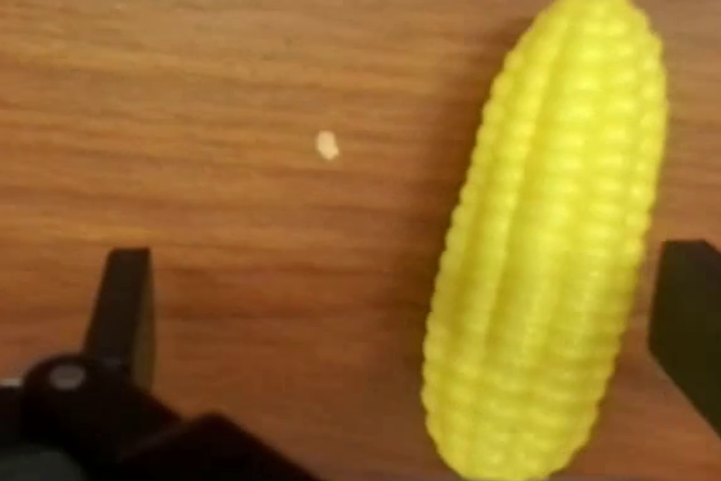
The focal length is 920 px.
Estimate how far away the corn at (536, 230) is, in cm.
16.6
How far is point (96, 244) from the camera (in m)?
0.199
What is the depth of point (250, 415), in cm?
20.2
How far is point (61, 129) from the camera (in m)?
0.197
